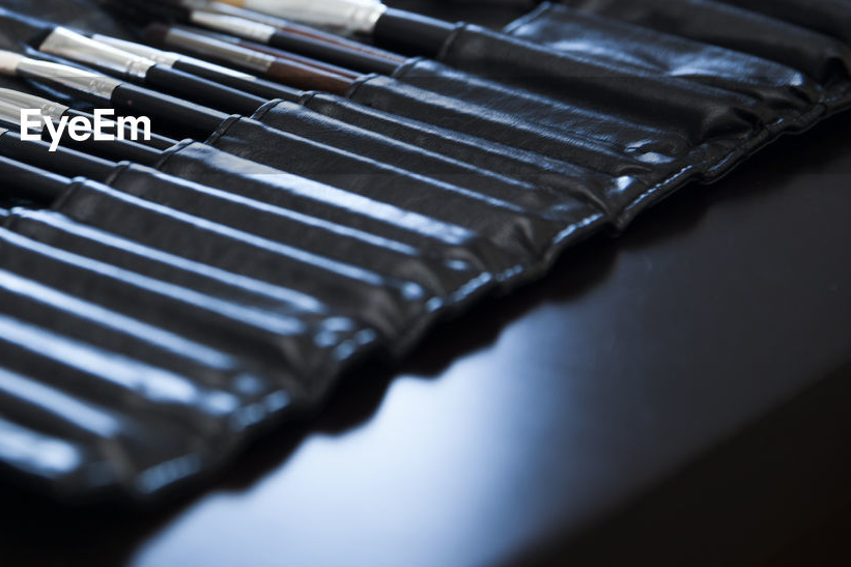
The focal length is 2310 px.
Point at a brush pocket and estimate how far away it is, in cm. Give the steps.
Location: (438, 201)
Edges: (221, 126), (574, 238)
Span in the image = sqrt((574 - 221)**2 + (238 - 126)**2) = 370 px
Real span ~ 9.1 cm
Distance = focal length * real span / span in the image = 2310 * 9.1 / 370 = 56.8 cm
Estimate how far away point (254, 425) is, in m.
0.481
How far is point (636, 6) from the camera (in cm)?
71.0
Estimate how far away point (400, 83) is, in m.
0.646
